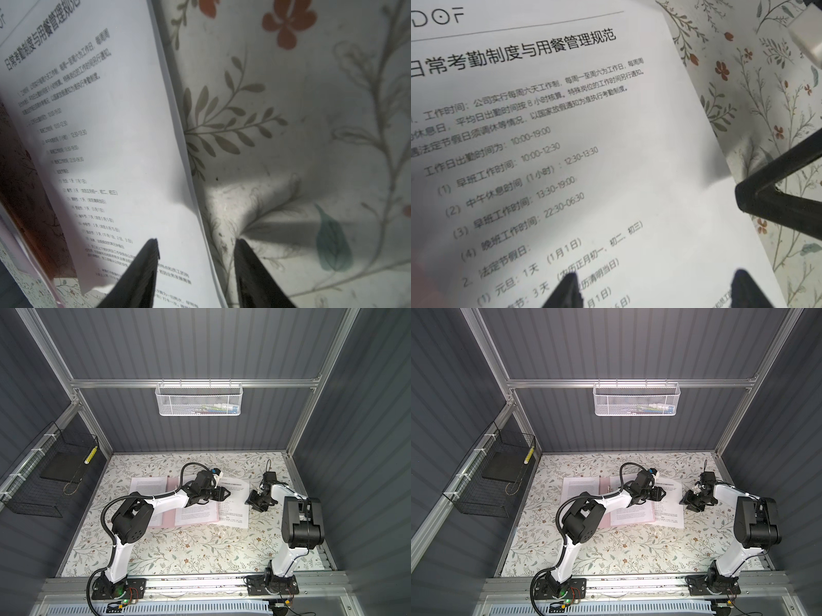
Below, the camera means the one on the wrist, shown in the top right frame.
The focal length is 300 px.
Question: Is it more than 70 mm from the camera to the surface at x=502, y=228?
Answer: Yes.

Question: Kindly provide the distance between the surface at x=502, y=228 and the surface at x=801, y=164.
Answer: Roughly 16.0 cm.

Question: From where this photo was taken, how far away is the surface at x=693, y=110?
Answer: Roughly 22.6 cm.

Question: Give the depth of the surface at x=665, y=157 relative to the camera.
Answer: Roughly 20.8 cm.

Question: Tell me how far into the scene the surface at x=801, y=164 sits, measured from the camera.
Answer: Roughly 16.0 cm.

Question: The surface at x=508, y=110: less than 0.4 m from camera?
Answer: Yes.

